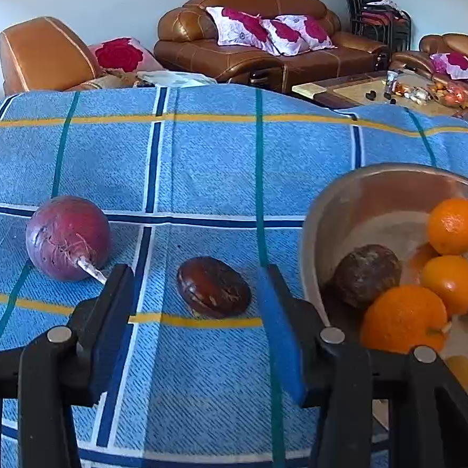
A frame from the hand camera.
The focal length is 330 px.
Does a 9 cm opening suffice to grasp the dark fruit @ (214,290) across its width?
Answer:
yes
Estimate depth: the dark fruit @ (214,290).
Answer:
around 15.2 cm
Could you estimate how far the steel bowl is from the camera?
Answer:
around 21.2 cm
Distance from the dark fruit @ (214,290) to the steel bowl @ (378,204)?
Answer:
around 14.6 cm
